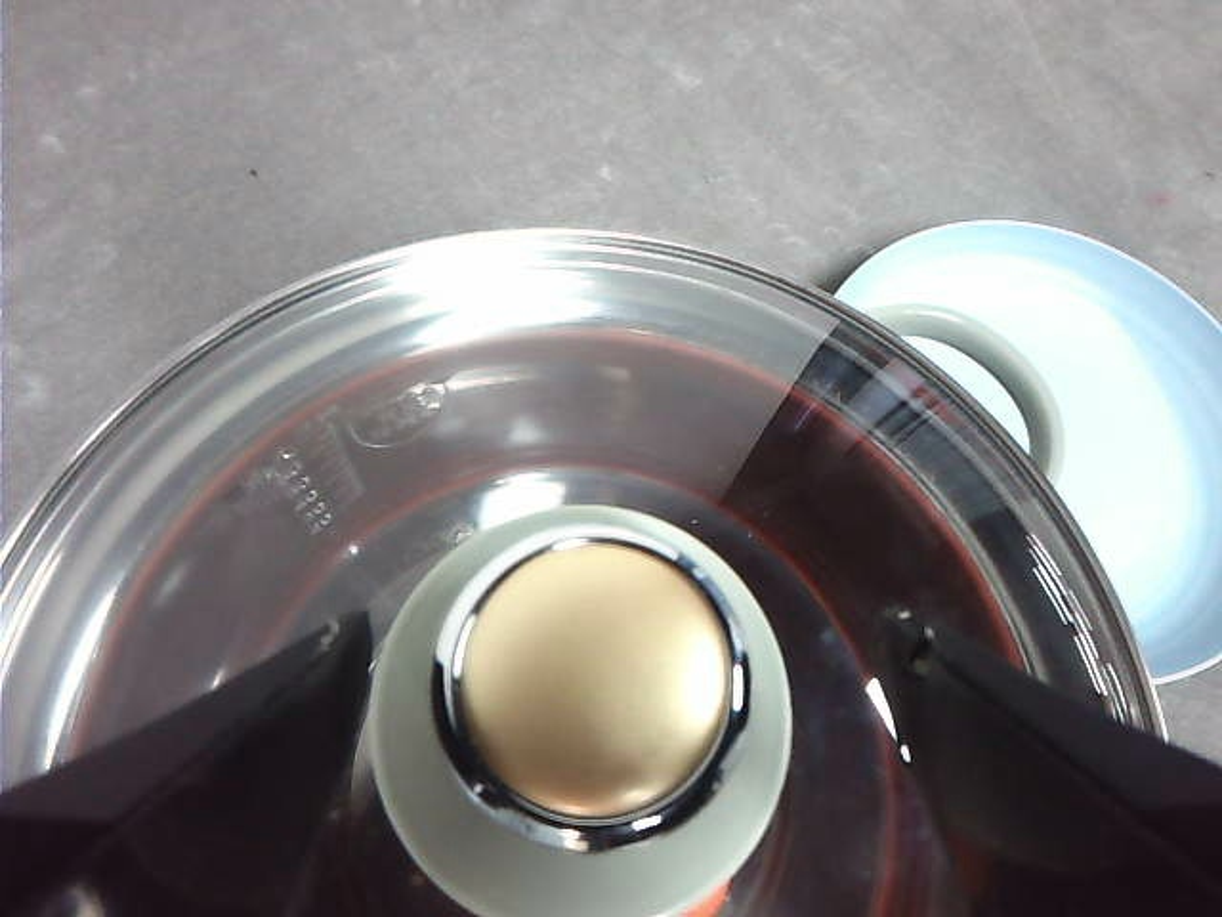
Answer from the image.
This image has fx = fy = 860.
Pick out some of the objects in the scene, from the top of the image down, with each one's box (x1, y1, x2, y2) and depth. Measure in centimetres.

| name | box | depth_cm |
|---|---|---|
| light blue plate | [838, 220, 1222, 682] | 38.1 |
| gray ring | [367, 506, 790, 917] | 13.3 |

